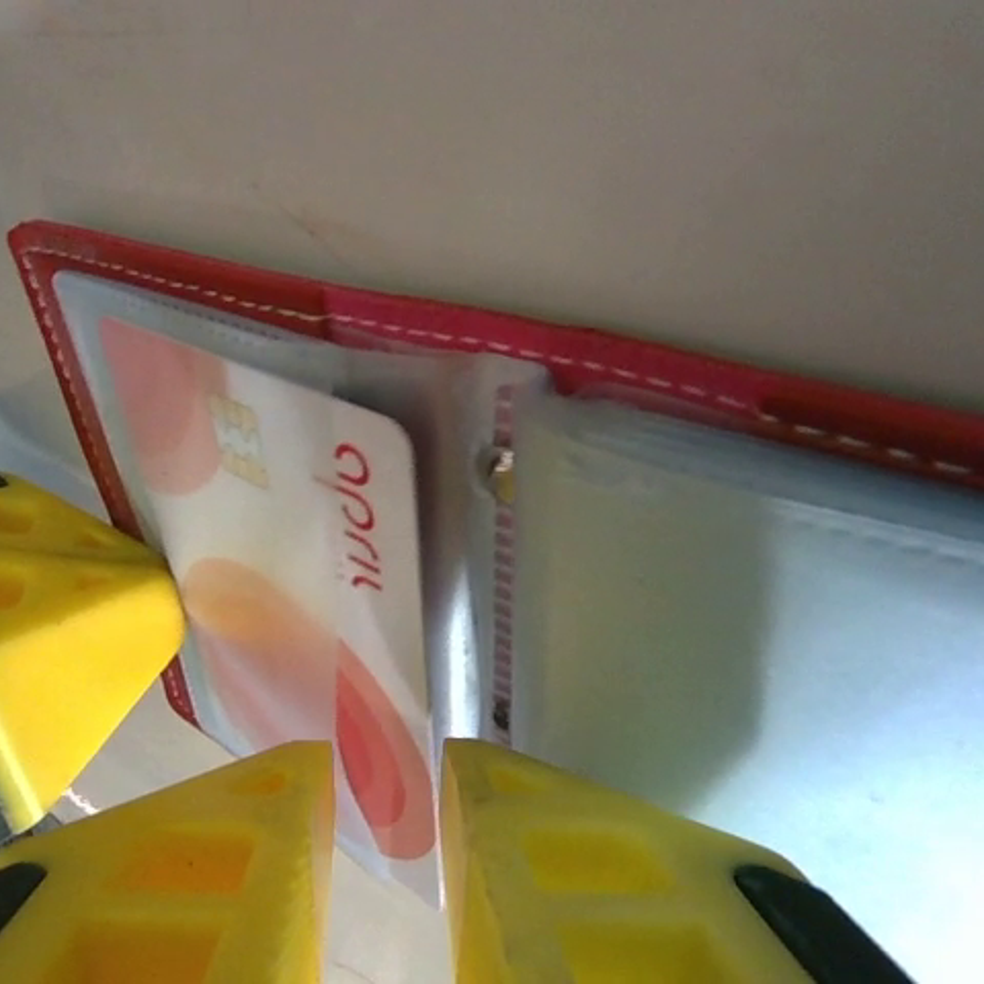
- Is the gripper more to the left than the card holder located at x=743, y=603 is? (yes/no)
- Yes.
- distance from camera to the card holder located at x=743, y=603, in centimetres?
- 7.0 cm.
